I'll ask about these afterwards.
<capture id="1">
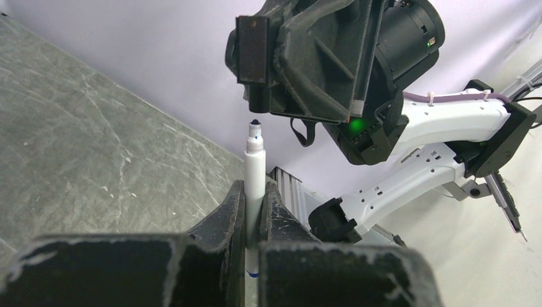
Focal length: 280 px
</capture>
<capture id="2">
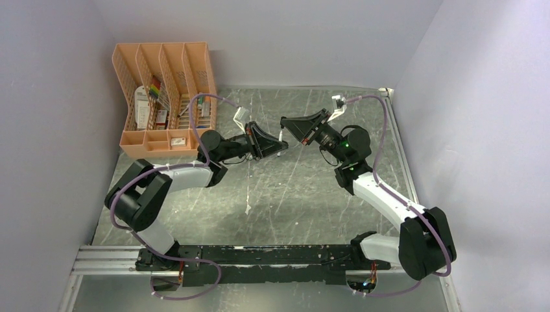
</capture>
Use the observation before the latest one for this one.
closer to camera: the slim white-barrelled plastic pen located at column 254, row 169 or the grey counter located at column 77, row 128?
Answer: the slim white-barrelled plastic pen
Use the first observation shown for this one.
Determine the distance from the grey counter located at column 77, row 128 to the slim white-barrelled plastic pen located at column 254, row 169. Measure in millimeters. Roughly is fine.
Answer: 456 mm
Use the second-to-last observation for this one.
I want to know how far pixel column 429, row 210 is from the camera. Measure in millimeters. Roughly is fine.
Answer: 1106 mm
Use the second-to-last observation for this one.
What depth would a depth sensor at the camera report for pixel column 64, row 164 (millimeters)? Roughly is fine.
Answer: 387 mm
